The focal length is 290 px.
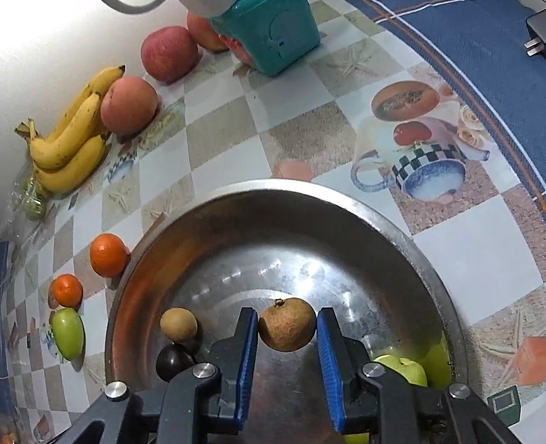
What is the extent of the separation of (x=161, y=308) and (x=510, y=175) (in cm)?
26.5

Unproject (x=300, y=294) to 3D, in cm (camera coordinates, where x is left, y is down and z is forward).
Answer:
(-1.6, 4.4, 17.1)

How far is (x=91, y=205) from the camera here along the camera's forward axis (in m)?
0.307

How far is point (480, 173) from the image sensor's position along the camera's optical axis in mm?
147

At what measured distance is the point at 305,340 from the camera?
122mm

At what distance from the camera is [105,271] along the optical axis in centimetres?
22.5

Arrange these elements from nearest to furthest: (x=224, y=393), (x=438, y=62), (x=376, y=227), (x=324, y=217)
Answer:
(x=224, y=393) → (x=376, y=227) → (x=324, y=217) → (x=438, y=62)

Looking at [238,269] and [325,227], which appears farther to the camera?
[238,269]

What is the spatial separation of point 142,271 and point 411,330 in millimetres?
182

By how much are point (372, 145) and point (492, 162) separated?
0.276ft

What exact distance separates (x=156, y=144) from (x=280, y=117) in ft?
0.473

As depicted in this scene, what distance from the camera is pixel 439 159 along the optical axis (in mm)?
161

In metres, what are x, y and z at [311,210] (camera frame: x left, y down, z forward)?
(-0.021, -0.007, 0.159)

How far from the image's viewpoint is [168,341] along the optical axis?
0.645 feet

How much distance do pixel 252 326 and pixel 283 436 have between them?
0.323 feet

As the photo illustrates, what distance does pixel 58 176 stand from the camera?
332mm

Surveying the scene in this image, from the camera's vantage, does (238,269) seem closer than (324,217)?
No

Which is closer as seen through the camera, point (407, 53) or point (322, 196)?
point (322, 196)

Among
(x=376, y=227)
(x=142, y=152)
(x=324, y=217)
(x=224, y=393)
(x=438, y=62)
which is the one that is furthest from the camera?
(x=142, y=152)

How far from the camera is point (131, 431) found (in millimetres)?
54

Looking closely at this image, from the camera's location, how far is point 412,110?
180 millimetres

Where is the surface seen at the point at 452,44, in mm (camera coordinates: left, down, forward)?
(-159, -165, 187)
